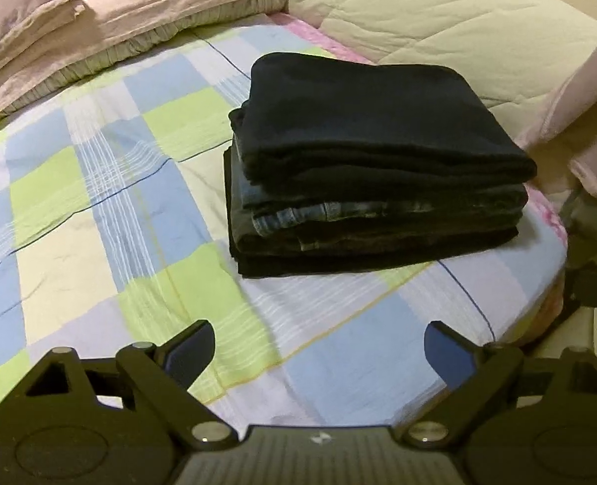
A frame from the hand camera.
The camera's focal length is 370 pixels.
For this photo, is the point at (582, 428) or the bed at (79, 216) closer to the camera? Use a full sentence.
Of the point at (582, 428) and the bed at (79, 216), the one in front from the camera's view is the point at (582, 428).
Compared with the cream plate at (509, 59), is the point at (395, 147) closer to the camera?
The camera can't see the cream plate from here.
